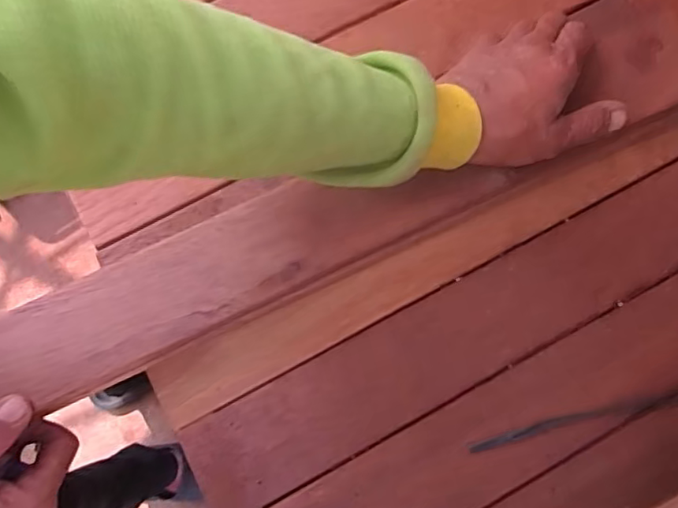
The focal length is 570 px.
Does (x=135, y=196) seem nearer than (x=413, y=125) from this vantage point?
No

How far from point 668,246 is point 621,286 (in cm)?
4.4

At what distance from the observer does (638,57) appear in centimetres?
37.4

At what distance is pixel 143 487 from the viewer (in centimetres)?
110.0

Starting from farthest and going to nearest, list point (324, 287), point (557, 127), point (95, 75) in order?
point (324, 287)
point (557, 127)
point (95, 75)

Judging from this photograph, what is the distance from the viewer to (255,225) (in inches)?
14.47

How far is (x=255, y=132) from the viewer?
25.9 cm

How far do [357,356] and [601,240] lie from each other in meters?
0.183

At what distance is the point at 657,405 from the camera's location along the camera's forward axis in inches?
13.21

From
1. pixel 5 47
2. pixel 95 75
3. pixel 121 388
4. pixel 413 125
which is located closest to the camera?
pixel 5 47

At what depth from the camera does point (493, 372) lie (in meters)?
0.353

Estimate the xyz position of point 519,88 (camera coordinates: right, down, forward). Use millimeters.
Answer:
(107, -97, 329)

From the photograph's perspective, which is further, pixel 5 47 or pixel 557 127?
pixel 557 127

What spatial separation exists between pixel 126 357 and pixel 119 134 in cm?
17.1

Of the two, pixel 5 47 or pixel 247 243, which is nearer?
pixel 5 47

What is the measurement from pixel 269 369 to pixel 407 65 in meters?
0.203

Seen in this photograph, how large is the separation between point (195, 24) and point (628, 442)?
0.330 m

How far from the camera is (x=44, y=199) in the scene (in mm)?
1361

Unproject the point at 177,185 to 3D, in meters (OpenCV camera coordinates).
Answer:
(-0.109, -0.046, 0.405)

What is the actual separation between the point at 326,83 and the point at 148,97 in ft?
0.272

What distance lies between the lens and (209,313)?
35.7 centimetres

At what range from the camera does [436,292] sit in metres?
0.370

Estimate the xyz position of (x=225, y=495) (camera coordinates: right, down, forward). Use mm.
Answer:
(-69, 149, 349)
